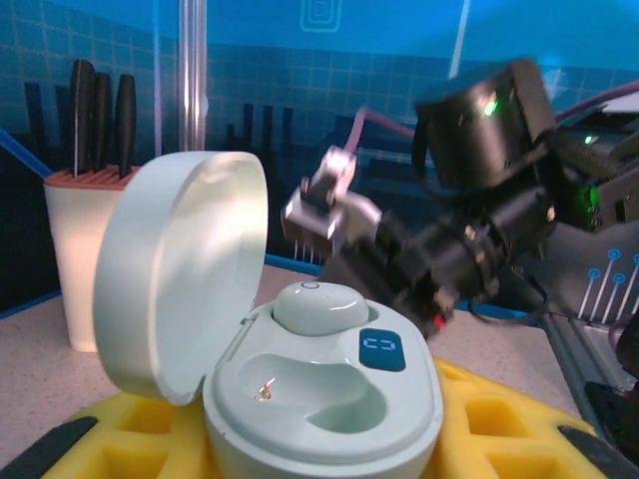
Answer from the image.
Guess how far the spot at x=567, y=464 is from the lens.
about 5.3 cm

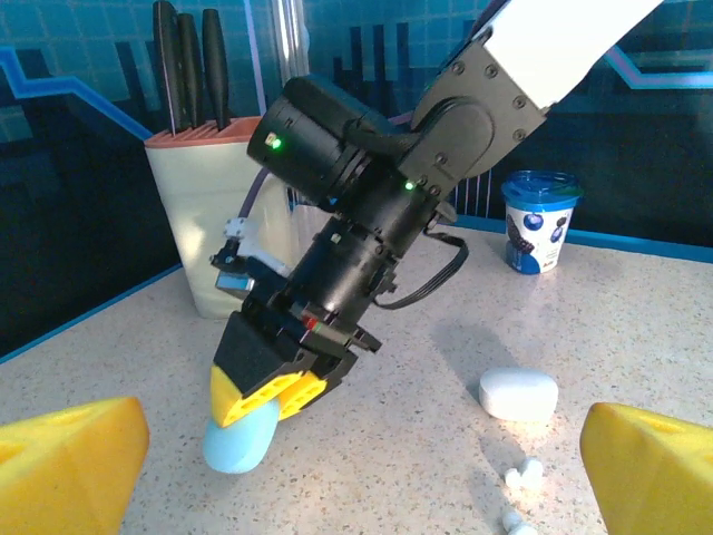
Guess how far the spot at x=660, y=282 is from the lens.
about 50.6 cm

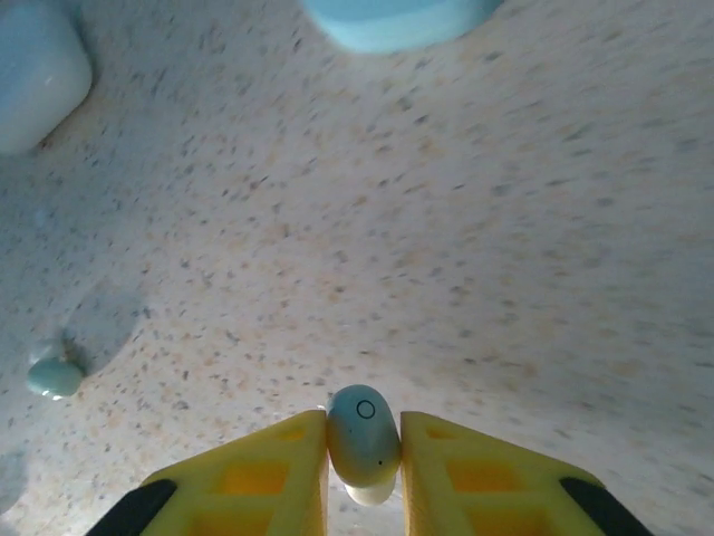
Guess how far the spot at x=12, y=404 is from the lens.
about 19.8 cm

